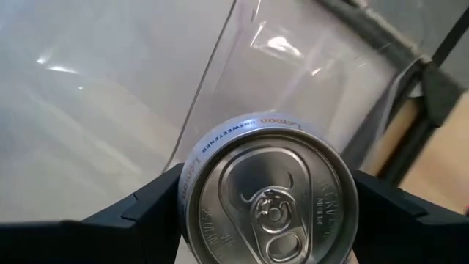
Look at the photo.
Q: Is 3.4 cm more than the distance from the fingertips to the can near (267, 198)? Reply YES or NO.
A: YES
